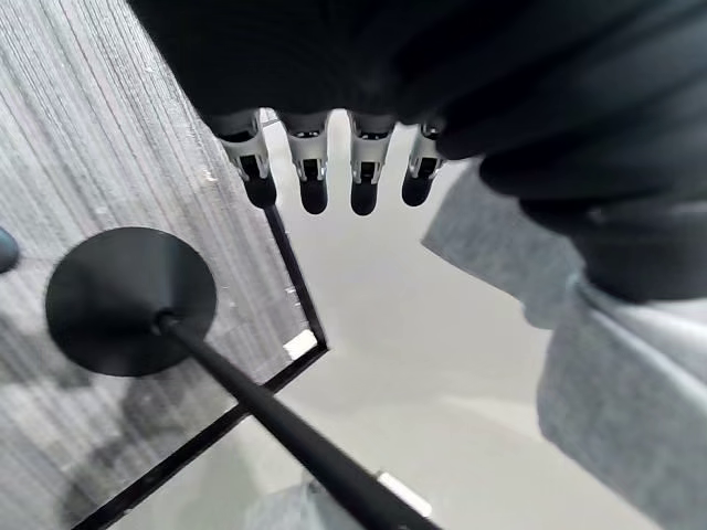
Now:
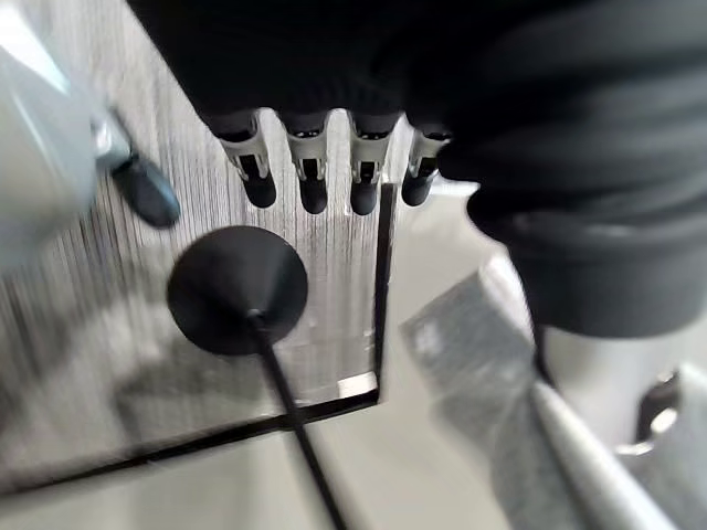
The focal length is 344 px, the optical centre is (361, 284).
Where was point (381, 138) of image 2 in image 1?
on the gripper
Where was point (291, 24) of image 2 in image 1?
on the gripper
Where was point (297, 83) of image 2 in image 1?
on the gripper
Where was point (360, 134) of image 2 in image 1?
on the gripper
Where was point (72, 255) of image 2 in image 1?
out of view
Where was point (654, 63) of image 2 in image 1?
on the gripper
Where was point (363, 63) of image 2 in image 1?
on the gripper
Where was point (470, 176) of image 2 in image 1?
on the gripper
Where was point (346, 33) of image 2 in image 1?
on the gripper
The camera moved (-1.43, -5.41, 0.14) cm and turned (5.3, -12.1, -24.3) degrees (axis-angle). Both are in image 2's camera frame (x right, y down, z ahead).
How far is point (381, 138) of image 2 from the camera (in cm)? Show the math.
In image 1: it moves with the camera, so can't triangulate
Depth ~ 13.9 cm
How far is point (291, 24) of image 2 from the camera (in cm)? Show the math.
In image 1: it moves with the camera, so can't triangulate
Depth ~ 6.0 cm
